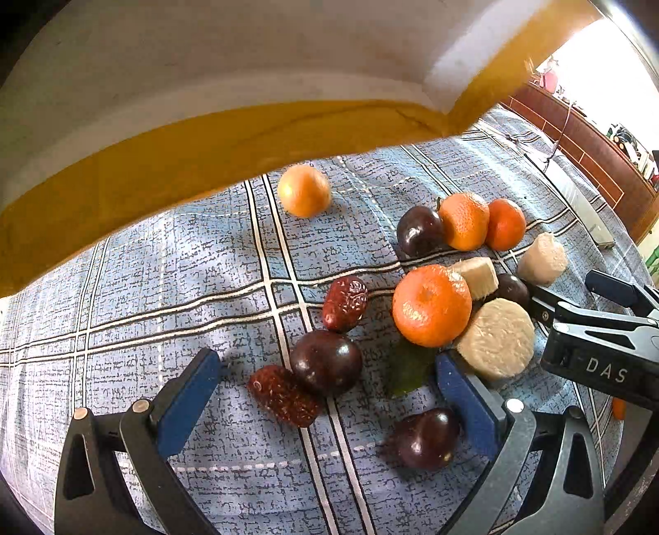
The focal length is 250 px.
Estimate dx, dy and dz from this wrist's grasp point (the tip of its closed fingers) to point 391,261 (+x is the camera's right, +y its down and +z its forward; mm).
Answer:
(36, -44, 13)

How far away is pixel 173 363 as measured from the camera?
0.108 m

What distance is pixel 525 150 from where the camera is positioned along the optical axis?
243mm

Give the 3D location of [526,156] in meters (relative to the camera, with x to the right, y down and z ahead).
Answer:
(0.264, -0.161, 0.232)

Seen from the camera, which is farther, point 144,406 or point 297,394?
point 297,394

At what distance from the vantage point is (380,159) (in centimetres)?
19.9

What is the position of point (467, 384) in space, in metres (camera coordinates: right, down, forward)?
(0.051, 0.039, 0.077)

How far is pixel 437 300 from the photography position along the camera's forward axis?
0.318ft

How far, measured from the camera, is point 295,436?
92mm

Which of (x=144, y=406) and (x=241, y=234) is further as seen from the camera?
(x=241, y=234)

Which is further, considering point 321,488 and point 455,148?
point 455,148

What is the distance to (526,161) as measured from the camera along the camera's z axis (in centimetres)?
22.2

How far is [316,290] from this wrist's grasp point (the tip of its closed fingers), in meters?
0.029

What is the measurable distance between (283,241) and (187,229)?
7.2cm

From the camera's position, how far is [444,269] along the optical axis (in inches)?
4.06

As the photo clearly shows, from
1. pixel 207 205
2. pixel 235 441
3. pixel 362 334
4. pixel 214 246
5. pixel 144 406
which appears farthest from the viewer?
pixel 207 205

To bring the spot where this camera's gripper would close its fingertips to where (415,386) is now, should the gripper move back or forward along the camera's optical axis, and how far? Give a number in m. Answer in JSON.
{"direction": "back", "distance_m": 0.028}

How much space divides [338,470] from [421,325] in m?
0.071

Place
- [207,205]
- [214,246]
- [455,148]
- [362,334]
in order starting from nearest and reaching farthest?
[362,334], [214,246], [207,205], [455,148]

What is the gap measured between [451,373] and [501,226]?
3.92 inches

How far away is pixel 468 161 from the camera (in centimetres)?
20.9

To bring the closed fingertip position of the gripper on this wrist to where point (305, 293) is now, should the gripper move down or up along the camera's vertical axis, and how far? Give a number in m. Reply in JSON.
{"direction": "up", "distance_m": 0.026}

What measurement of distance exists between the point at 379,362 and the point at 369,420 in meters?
0.028

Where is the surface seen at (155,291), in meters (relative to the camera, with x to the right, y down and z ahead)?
(-0.107, 0.009, 0.130)

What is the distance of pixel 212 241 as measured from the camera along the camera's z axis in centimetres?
14.9

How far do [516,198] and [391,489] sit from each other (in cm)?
24.7

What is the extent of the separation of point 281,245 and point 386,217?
0.234ft
